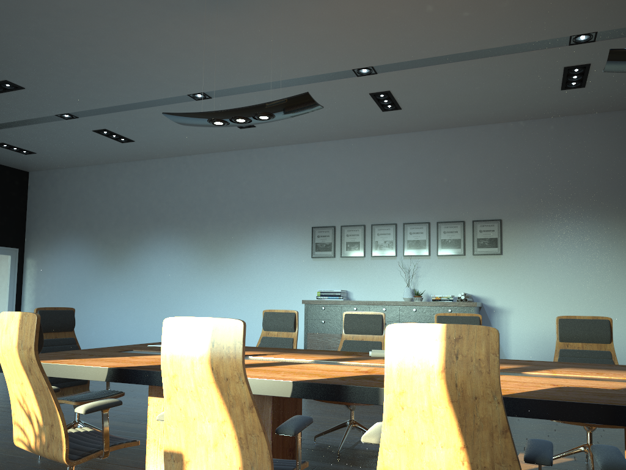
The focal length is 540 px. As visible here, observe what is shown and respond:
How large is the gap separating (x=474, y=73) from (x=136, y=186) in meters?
6.31

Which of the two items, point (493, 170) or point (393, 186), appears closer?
point (493, 170)

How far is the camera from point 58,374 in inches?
129

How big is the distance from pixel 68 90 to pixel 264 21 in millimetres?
3037

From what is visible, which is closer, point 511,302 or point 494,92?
point 494,92

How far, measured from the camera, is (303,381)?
2.71m

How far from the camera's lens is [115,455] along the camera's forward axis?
4176 millimetres

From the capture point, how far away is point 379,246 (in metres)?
7.98

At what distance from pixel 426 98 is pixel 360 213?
6.88 feet

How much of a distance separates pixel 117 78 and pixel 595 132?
5983 mm

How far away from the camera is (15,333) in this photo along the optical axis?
8.86 ft

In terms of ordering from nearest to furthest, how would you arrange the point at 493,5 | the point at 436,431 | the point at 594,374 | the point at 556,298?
the point at 436,431 → the point at 594,374 → the point at 493,5 → the point at 556,298

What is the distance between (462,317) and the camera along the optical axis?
4679mm

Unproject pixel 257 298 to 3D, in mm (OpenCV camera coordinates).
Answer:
(-897, 613, 8682)

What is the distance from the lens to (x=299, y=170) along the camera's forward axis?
28.2ft

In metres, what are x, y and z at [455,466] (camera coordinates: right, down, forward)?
(0.51, 0.74, 1.95)

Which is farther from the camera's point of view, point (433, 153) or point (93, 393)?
point (433, 153)

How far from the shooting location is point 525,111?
7.04 meters

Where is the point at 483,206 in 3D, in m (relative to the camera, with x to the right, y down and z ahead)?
(2.36, -0.74, 7.49)

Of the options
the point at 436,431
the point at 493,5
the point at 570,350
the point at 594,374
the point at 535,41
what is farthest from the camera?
the point at 535,41

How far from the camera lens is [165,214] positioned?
9488 mm

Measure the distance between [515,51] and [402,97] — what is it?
154 centimetres

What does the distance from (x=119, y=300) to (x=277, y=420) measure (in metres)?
7.00
